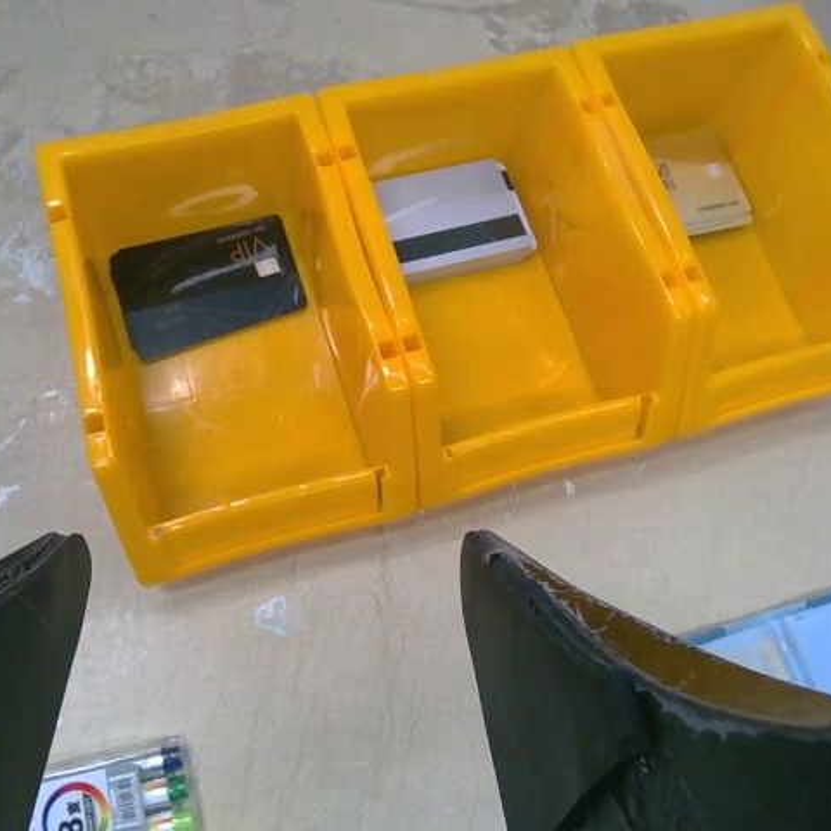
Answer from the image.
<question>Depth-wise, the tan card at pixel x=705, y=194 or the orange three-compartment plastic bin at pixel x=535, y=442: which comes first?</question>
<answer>orange three-compartment plastic bin</answer>
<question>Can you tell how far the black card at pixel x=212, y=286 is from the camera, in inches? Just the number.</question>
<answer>14.4</answer>
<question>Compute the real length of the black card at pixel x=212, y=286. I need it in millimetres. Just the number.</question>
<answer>87</answer>
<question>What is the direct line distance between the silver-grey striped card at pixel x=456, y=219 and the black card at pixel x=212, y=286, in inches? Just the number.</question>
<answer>5.0</answer>
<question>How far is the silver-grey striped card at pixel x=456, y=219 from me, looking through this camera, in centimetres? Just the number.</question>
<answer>37.1</answer>
